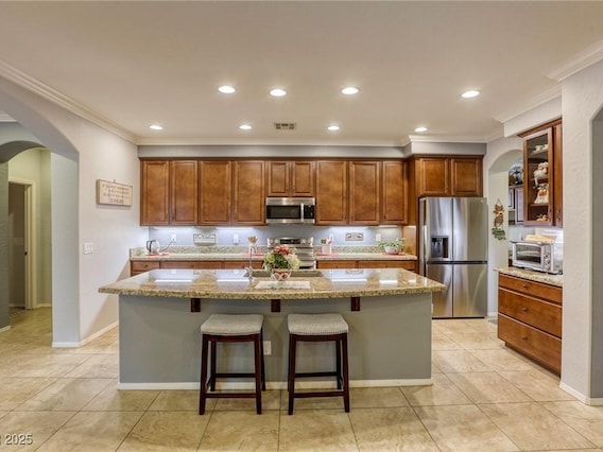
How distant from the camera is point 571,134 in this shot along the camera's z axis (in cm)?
282

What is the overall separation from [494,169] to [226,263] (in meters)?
4.22

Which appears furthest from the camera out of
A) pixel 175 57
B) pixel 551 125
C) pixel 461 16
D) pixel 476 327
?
pixel 476 327

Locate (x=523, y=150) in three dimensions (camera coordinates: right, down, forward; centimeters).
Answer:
(251, -86, 394)

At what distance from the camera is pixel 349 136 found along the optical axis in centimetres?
526

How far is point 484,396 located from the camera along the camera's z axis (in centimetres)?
286

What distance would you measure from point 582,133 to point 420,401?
245cm

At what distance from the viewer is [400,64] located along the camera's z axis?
2.83 metres

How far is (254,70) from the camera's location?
9.84ft

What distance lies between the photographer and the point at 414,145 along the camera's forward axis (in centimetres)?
525

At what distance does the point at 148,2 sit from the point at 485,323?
17.3ft

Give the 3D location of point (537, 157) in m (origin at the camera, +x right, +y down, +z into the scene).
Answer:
(2.56, -0.74, 3.79)

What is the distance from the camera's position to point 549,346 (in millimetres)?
3201

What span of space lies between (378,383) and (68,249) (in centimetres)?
363

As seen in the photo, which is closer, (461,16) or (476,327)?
(461,16)

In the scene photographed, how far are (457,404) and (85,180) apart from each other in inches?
174

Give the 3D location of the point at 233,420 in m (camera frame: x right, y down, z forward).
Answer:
(-0.48, 1.39, 2.55)

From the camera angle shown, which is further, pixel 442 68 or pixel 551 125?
pixel 551 125

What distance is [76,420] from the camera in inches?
101

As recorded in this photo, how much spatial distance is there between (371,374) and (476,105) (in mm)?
3017

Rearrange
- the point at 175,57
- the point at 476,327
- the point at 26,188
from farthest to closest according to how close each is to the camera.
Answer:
1. the point at 26,188
2. the point at 476,327
3. the point at 175,57

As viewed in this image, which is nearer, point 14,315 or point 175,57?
point 175,57

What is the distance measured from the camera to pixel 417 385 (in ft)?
9.99
